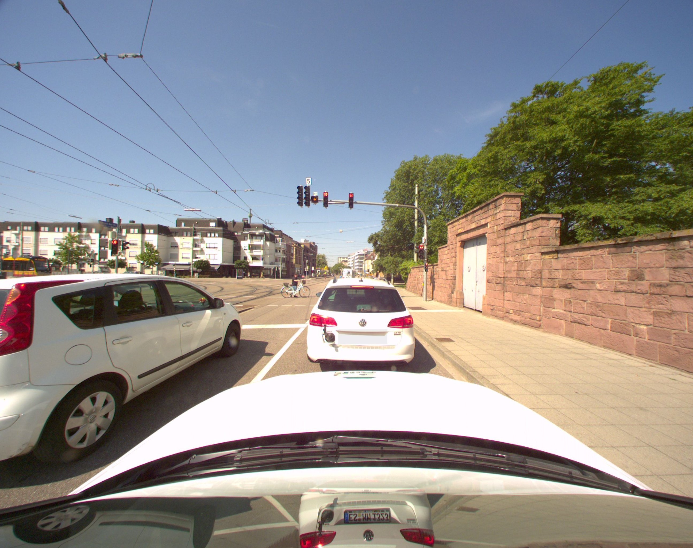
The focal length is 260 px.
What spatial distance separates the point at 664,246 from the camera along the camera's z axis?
3.89 meters

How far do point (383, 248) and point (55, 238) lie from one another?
8095 centimetres

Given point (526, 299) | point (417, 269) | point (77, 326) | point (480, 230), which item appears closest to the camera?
point (77, 326)

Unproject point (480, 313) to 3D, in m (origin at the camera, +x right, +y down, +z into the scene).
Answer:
(4.78, 1.49, 9.58)

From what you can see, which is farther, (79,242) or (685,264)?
(79,242)

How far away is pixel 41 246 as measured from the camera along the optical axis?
2440 inches

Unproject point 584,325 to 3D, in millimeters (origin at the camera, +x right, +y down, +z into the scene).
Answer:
(4710, 1061, 5241)

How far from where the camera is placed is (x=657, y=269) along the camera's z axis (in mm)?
3964

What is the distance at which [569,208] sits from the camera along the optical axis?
11.5 m

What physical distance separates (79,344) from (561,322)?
7860mm

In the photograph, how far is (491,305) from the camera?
8.56 meters

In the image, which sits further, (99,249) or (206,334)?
(99,249)

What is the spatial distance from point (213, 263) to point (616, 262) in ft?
230

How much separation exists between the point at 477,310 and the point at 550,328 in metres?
4.15

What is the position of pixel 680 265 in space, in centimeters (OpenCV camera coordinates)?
(470, -10, 371)

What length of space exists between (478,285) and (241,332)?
8648 mm

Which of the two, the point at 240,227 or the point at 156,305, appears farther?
the point at 240,227

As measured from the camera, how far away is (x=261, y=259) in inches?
2725

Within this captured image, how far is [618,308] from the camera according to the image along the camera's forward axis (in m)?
4.54

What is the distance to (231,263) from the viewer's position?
231 feet

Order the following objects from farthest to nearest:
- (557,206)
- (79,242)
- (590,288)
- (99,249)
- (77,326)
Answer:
(99,249) > (79,242) > (557,206) > (590,288) > (77,326)

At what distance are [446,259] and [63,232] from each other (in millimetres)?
88120

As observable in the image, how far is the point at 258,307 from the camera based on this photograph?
38.2 feet
